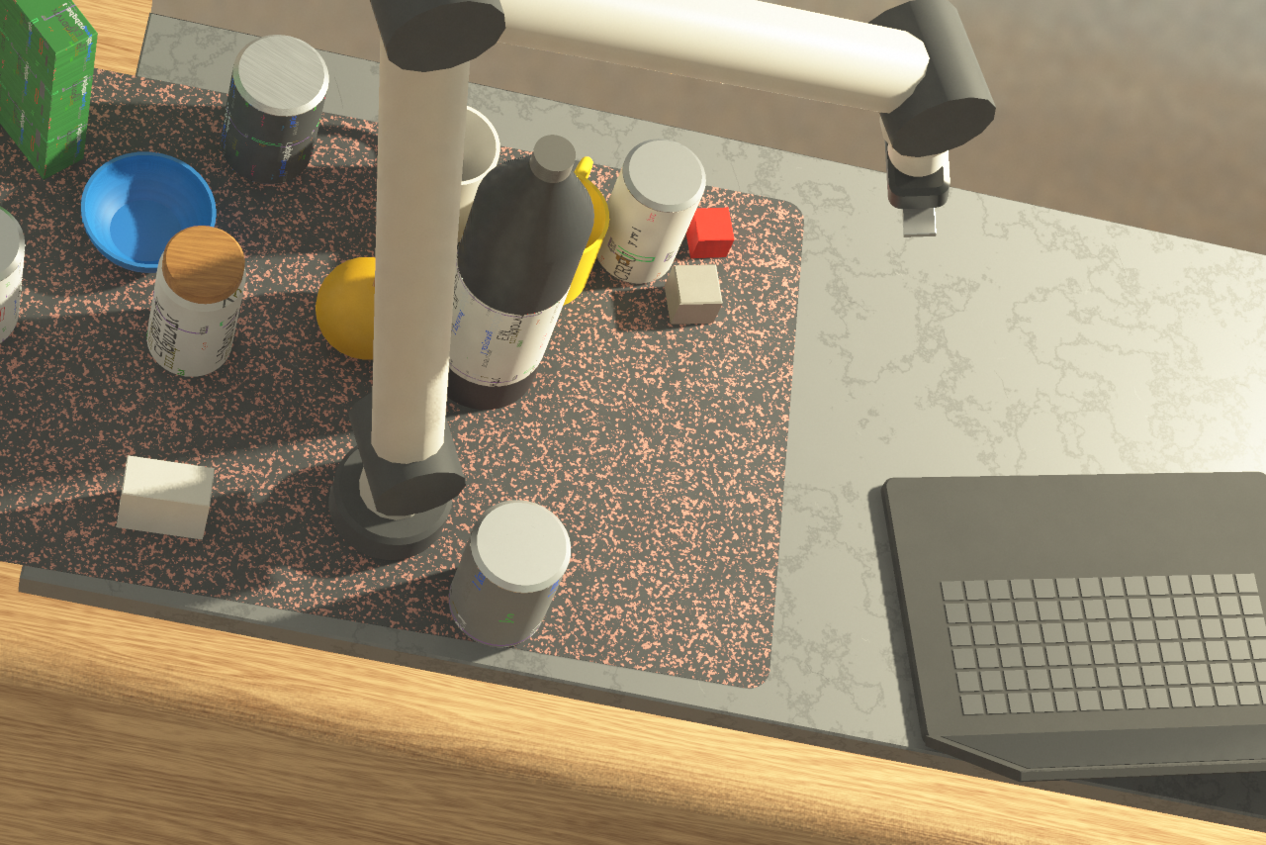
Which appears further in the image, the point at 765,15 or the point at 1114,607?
the point at 1114,607

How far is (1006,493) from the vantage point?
257.2 centimetres

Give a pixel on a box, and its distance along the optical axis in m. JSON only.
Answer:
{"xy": [165, 497], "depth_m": 2.365}

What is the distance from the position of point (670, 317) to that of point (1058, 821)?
41.99 inches

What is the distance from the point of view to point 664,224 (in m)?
2.514

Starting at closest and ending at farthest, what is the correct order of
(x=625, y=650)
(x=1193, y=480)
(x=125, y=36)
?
(x=625, y=650) < (x=1193, y=480) < (x=125, y=36)

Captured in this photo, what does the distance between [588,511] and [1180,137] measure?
0.717 m

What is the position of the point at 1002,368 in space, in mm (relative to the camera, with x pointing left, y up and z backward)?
(-301, 44, -2638)

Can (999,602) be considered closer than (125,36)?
Yes

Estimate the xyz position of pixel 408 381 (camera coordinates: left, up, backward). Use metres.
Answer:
(0.153, 0.028, -2.213)

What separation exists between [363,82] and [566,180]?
15.92 inches

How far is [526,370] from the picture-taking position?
8.145ft

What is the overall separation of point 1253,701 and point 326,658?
1.137m

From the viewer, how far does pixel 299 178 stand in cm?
258.0

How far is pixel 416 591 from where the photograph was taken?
2439 millimetres

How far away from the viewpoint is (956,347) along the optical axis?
263.8 cm

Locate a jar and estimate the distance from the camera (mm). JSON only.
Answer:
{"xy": [196, 301], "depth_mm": 2375}

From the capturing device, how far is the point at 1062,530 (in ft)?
8.421

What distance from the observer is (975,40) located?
9.137ft
